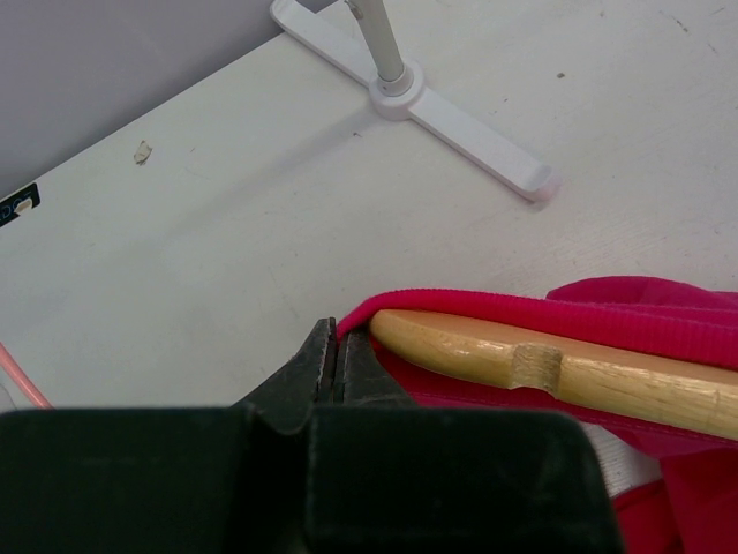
<question>Compute the depth difference, pixel (248, 79) minus pixel (639, 380).</question>
<answer>42 cm</answer>
<question>Camera-to-pixel (105, 193) range?</question>
<answer>54 cm</answer>
<question>Is pixel (92, 97) or is pixel (438, 262) the farther one from the camera?</question>
<answer>pixel (92, 97)</answer>
